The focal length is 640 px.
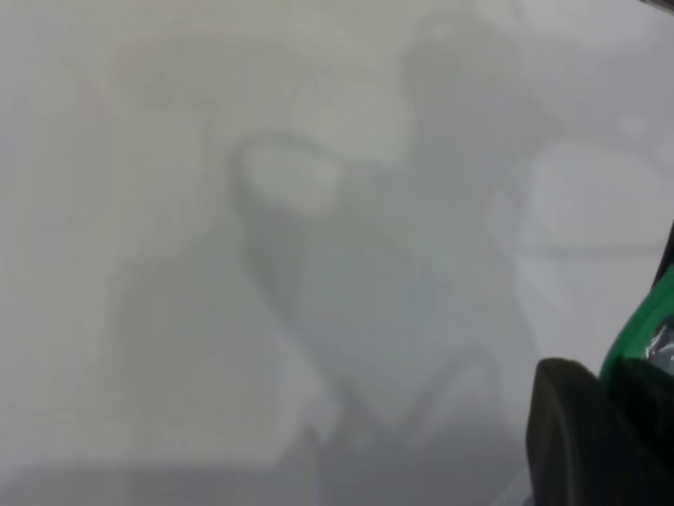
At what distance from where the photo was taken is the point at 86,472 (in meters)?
0.220

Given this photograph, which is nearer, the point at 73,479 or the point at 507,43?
the point at 73,479

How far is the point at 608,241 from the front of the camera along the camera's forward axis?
1.074 ft

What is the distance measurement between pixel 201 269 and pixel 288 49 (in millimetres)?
124

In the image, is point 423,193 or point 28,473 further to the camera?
point 423,193

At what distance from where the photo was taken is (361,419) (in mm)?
253

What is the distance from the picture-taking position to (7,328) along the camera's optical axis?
23.0 cm

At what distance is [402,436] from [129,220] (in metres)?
0.138

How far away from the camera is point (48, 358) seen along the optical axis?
229 mm

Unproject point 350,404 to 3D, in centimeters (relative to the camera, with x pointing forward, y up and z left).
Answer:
(25.4, -5.7, -0.2)

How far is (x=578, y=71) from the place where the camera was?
37.2 centimetres

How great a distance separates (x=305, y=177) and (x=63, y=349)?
0.122 metres

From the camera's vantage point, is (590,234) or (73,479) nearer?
(73,479)

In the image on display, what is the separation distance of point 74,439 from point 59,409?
11mm

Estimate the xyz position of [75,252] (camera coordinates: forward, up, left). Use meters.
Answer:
(0.247, 0.003, 0.102)

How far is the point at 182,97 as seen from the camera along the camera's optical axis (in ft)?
0.938

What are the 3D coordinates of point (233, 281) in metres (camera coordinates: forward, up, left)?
(0.260, -0.009, 0.045)

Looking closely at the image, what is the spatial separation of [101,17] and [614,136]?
27.0 centimetres

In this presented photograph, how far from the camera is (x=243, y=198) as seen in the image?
27.6cm

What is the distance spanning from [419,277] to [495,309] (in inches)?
1.49

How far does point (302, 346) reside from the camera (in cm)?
25.8
